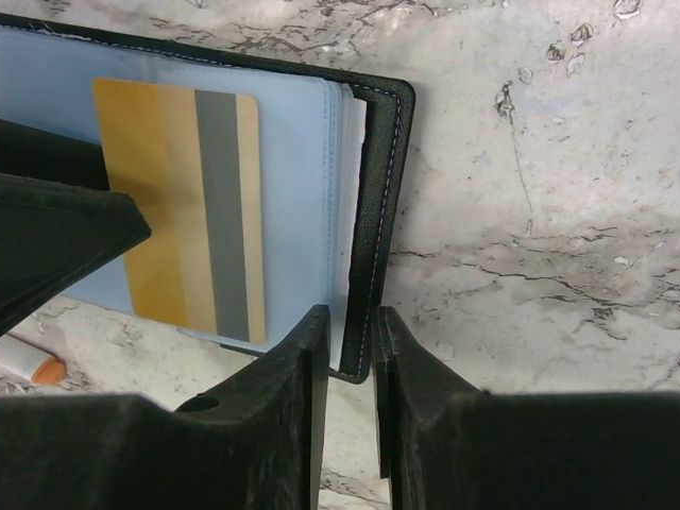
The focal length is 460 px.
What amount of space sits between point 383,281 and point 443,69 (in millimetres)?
66

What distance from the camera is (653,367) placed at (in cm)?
13.9

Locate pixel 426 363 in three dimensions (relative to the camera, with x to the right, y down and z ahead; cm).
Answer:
(1.8, 2.2, 9.3)

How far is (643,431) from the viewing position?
0.030 m

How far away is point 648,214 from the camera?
0.406ft

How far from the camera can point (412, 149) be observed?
0.138 m

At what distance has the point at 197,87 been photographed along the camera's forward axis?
0.139 metres

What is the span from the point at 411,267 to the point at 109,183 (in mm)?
103

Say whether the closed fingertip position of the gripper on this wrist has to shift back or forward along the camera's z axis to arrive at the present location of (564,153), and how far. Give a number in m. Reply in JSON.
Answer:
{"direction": "back", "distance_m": 0.024}

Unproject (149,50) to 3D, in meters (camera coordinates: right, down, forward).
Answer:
(-0.058, -0.063, 0.146)

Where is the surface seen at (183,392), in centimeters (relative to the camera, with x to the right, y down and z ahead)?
(-6.8, 6.1, 20.7)

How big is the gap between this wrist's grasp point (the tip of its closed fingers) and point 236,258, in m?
0.043

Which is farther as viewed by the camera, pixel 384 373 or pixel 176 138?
pixel 176 138

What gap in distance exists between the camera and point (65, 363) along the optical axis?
0.730ft

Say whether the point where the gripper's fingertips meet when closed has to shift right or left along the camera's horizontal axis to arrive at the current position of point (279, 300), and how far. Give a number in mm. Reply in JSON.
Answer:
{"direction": "left", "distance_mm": 24}

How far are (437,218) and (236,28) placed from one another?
0.275 ft

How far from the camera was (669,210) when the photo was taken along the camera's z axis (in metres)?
0.122

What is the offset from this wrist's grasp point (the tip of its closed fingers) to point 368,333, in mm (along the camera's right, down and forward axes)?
(6, 8, 9)

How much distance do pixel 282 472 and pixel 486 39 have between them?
115 mm

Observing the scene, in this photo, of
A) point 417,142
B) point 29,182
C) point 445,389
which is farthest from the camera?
point 417,142

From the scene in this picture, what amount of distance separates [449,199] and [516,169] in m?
0.021

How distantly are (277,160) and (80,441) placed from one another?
0.115m

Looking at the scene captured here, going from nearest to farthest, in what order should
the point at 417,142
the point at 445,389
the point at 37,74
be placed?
the point at 445,389 < the point at 417,142 < the point at 37,74

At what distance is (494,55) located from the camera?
0.400 feet

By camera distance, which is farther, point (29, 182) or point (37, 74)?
point (37, 74)

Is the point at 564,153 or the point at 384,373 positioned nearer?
the point at 384,373

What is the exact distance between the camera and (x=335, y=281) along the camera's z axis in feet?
0.496
